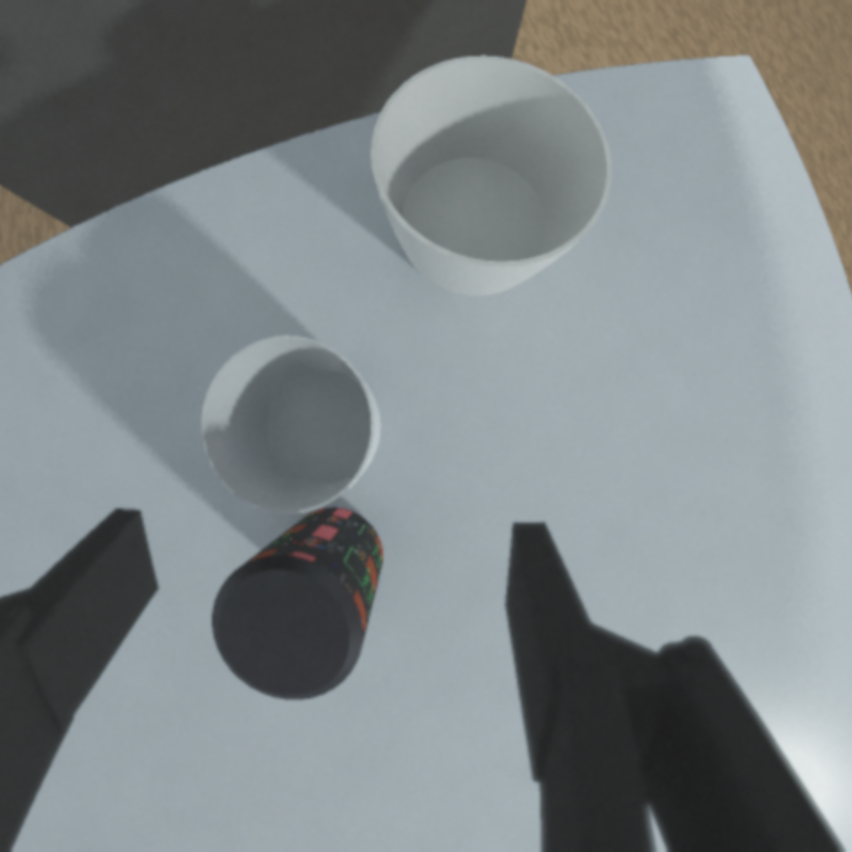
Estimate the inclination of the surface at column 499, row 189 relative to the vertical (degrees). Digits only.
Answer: 90
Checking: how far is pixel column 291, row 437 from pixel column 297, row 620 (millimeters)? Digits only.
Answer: 143
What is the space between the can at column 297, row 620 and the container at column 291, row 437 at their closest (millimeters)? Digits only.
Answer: 9
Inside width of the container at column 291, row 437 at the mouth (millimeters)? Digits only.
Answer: 67
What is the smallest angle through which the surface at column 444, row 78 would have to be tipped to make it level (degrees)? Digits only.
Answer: 87
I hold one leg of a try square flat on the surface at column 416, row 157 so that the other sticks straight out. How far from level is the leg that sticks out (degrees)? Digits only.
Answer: 7
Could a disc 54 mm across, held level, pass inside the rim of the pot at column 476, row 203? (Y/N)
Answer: Y
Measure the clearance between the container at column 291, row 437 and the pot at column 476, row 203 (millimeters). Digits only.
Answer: 56
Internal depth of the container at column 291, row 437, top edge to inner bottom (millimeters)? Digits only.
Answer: 88
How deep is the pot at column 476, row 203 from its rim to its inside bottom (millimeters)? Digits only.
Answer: 87
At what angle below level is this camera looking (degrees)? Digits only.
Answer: 89
